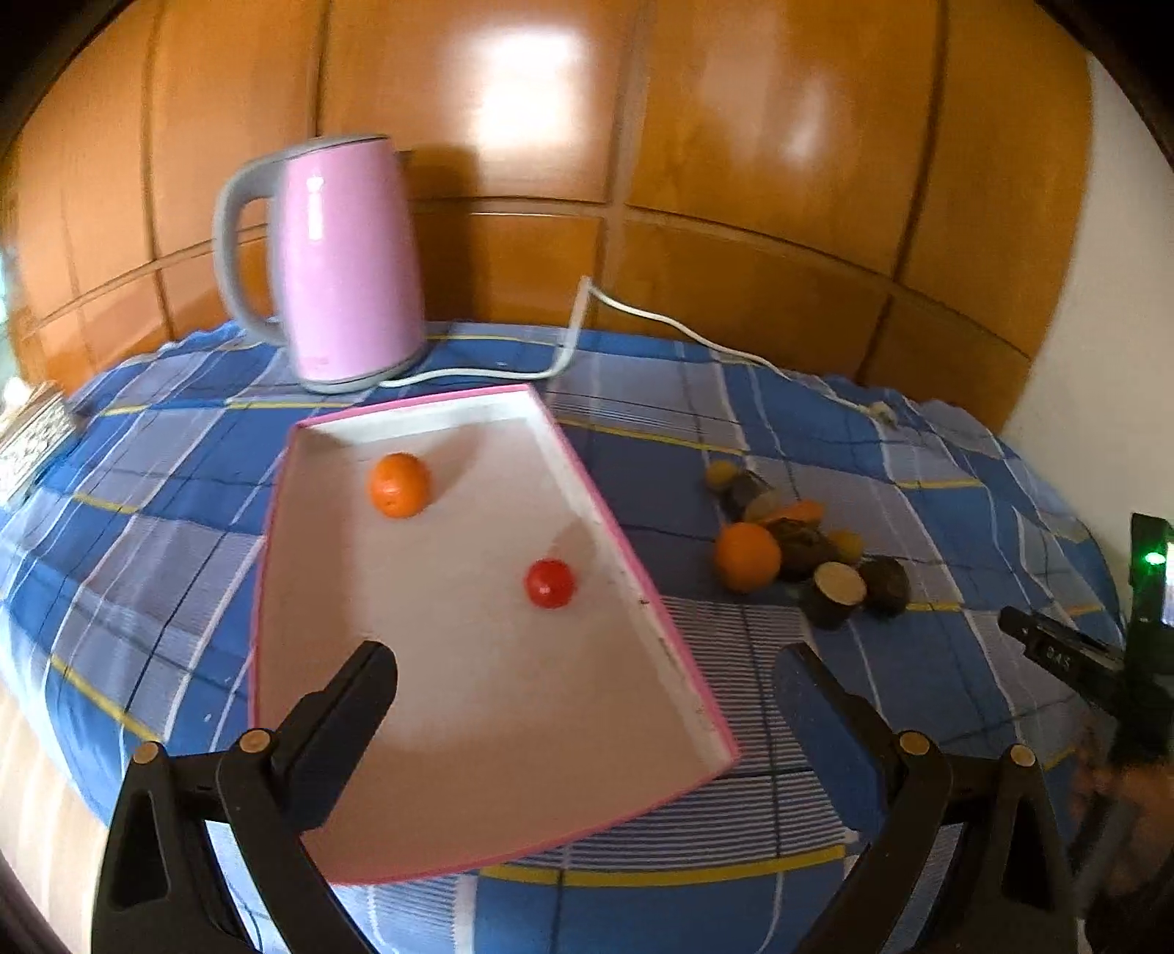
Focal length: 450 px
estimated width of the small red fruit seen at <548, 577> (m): 0.024
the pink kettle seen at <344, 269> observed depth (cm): 29.9
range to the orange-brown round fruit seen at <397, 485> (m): 0.237
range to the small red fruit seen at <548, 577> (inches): 8.4
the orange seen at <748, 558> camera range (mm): 233
